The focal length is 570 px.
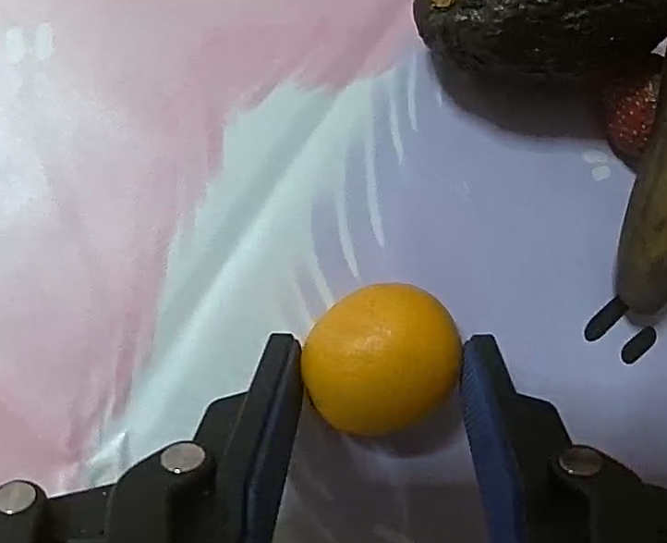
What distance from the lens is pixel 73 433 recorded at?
12.2cm

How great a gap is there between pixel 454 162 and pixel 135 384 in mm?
99

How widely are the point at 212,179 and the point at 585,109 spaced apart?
4.47 inches

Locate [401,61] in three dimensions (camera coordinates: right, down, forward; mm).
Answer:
(18, -58, 149)

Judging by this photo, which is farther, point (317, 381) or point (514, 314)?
point (514, 314)

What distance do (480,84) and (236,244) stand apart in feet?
0.269

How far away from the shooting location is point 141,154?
133mm

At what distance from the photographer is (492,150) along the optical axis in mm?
151

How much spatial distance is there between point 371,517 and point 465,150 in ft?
0.325

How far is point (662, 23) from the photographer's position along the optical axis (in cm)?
11.6

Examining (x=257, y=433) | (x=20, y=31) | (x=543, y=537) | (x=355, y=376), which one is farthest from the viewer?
(x=20, y=31)

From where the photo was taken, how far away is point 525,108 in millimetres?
155

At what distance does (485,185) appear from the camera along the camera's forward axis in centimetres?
14.9

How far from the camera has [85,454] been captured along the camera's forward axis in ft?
0.400

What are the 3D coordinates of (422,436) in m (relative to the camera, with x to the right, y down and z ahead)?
(0.022, 0.042, 0.138)

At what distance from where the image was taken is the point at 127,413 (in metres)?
0.125
